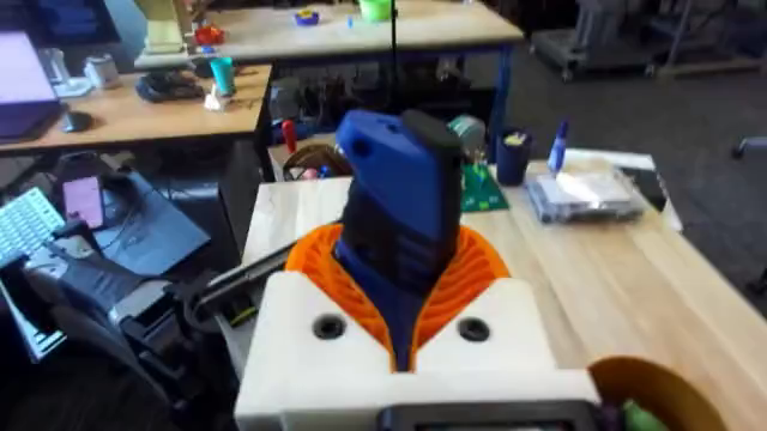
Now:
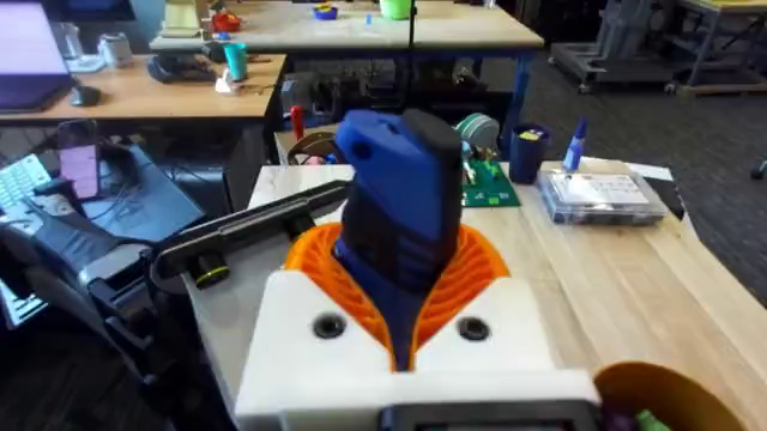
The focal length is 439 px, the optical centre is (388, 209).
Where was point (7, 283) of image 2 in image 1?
[29, 319]
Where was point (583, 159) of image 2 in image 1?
[566, 159]
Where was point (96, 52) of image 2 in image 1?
[82, 74]
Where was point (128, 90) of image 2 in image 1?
[119, 112]
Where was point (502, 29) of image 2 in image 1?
[482, 25]
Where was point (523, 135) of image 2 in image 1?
[507, 140]
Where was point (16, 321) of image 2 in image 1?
[38, 354]
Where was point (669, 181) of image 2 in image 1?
[650, 170]
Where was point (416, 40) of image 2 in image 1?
[398, 41]
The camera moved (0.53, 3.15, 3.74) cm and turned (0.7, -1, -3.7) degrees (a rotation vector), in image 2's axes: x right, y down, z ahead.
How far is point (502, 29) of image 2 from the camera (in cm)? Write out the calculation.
Same point in image 1: (482, 25)
Lens distortion: small
Without the rotation = (482, 25) rotated by (-0.7, 1, 3.7) degrees = (501, 37)
Parallax in y = 37 - 29 = 8 px, too small to triangulate
Depth ≈ 228.6 cm
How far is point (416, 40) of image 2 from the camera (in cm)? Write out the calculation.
Same point in image 1: (398, 41)
Lens distortion: small
Without the rotation = (398, 41) rotated by (-0.7, 1, 3.7) degrees = (416, 48)
Parallax in y = 48 - 40 = 8 px, too small to triangulate
Depth ≈ 210.6 cm
